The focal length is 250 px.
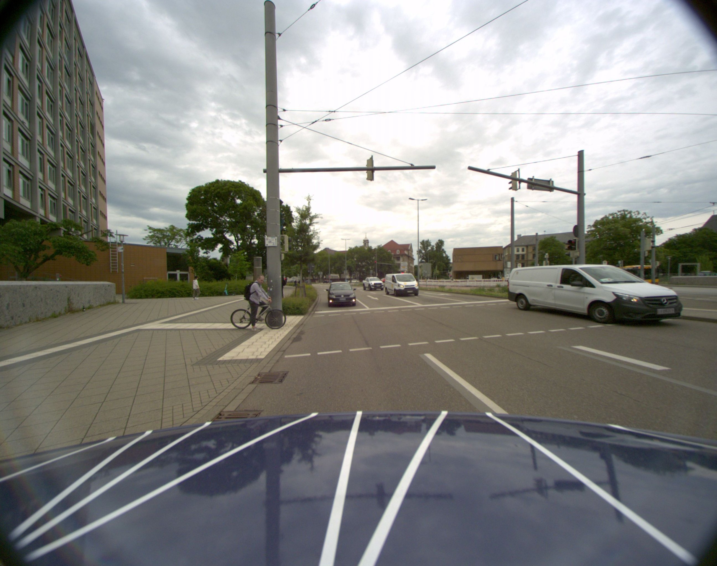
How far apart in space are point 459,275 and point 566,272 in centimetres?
4843

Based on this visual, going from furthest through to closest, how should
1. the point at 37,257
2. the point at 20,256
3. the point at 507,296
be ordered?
1. the point at 37,257
2. the point at 20,256
3. the point at 507,296

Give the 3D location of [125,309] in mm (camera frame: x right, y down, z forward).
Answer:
(-12177, 1219, 13083)

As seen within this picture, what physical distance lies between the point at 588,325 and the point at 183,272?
34107 mm

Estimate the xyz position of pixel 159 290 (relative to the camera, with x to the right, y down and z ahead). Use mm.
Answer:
(-16434, 356, 20620)

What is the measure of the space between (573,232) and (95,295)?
2388cm

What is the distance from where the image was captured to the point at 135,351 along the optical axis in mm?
5861

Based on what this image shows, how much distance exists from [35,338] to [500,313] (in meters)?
15.5

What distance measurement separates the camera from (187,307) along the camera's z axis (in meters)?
14.1

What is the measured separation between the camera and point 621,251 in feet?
233

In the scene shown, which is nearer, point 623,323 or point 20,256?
point 623,323

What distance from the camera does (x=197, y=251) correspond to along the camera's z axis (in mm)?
24013

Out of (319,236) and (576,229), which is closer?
(576,229)

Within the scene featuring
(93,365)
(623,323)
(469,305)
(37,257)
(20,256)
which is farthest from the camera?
(37,257)

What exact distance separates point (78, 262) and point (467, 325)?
107 feet

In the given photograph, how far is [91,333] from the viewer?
7472 mm

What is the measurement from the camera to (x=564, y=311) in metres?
8.80

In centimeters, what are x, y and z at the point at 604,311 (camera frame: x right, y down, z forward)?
(738, 78, 760)

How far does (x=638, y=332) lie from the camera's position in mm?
6933

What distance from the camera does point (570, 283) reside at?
859cm

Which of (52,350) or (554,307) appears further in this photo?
(554,307)

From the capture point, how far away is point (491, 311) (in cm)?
1169

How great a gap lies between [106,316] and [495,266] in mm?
54292
